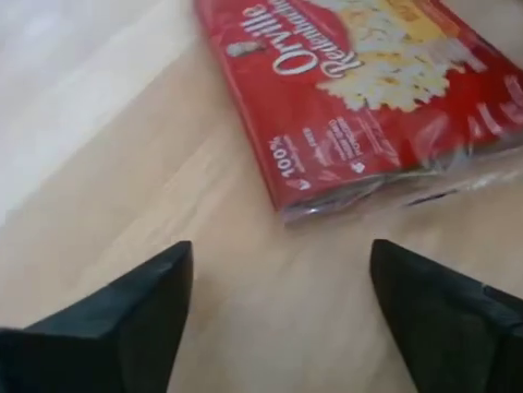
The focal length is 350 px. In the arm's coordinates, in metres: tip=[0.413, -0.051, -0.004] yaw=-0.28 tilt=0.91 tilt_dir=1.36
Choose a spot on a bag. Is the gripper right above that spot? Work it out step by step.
Bag: at (379, 88)
Going straight down, the gripper lands at: (285, 267)
Gap right in the image ≈ 0.038 m
Gap up in the image ≈ 0.063 m
Image right, in the arm's axes = (cos(yaw), sin(yaw)) = (cos(-0.28), sin(-0.28)) = (0.961, -0.276)
Image up, in the arm's axes = (-sin(yaw), cos(yaw)) = (0.276, 0.961)
Move = gap right · image right + gap up · image up = 0.038 · (0.961, -0.276) + 0.063 · (0.276, 0.961) = (0.054, 0.050) m
Goal = tip + move = (0.413, -0.051) + (0.054, 0.050) = (0.467, -0.001) m
Length of the move = √(0.054² + 0.050²) = 0.074 m
Lined up (within 0.02 m)? 0.074 ≥ 0.02, so no
